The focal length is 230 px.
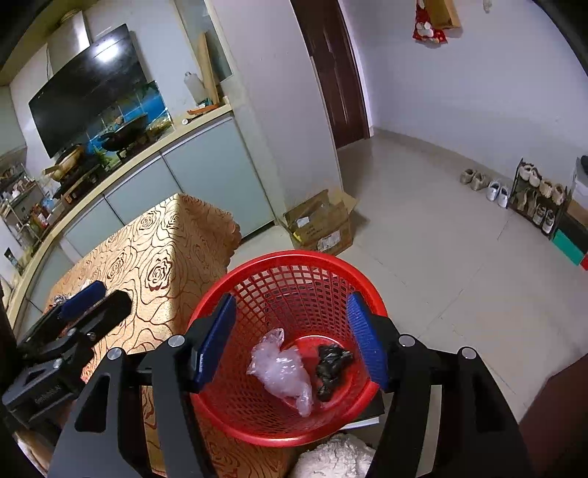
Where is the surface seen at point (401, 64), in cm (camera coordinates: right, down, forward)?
(86.2, -140.2, 122.3)

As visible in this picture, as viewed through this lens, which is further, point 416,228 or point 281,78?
point 416,228

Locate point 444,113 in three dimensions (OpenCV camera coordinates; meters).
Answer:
(1.144, -0.960, 1.205)

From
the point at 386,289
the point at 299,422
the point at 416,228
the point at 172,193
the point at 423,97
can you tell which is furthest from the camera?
the point at 423,97

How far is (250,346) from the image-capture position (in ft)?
0.956

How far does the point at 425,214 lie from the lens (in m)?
1.115

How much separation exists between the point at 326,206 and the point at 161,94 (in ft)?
4.216

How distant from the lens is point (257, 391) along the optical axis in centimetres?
25.7

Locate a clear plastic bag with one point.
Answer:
(281,371)

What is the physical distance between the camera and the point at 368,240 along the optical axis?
1104mm

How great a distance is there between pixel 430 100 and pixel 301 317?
6.036 ft

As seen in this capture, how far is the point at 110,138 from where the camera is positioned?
0.751 meters

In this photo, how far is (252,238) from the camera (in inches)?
53.89

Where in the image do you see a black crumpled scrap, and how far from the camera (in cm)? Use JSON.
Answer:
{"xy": [333, 366], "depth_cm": 27.8}

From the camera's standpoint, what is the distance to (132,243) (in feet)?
1.310

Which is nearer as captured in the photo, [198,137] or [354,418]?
[354,418]

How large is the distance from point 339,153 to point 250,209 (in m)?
1.106

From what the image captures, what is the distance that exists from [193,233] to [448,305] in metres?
0.942

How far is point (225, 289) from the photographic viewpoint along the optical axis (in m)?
0.254
